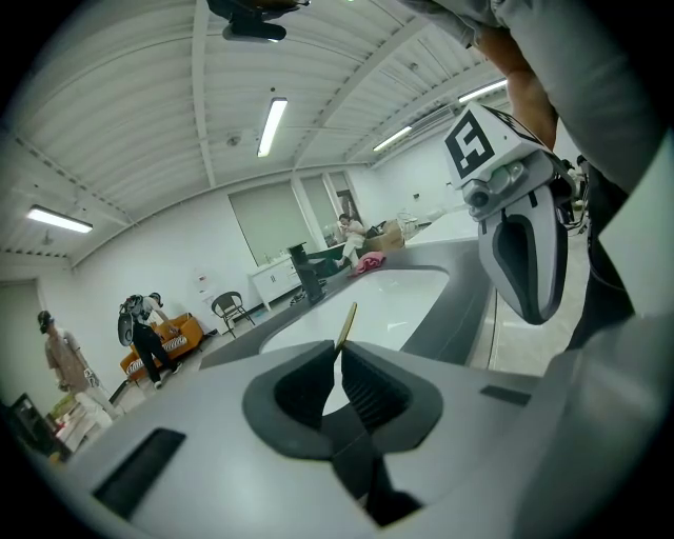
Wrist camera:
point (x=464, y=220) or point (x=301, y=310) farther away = point (x=464, y=220)
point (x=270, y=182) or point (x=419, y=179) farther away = point (x=419, y=179)
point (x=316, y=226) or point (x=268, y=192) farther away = point (x=316, y=226)
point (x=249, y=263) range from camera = 3.03 m
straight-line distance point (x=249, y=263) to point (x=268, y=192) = 1.70 m
